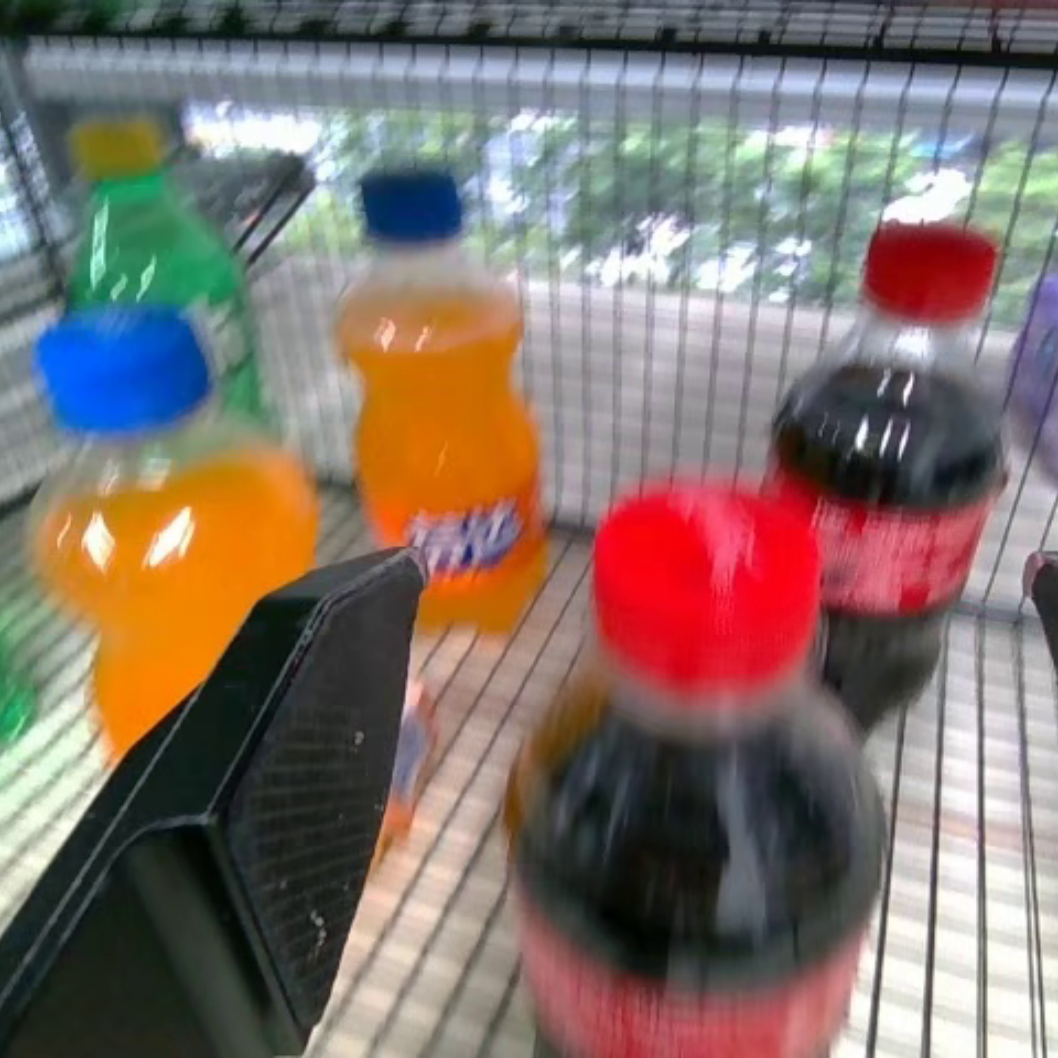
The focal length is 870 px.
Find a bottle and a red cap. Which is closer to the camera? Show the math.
Bottle: pixel (695, 814), depth ≈ 12.1 cm
Red cap: pixel (931, 274), depth ≈ 22.8 cm
Compare the depths: 12.1 < 22.8
Answer: bottle
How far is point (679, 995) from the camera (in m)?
0.13
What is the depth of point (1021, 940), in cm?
23.5
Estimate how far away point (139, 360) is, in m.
0.16
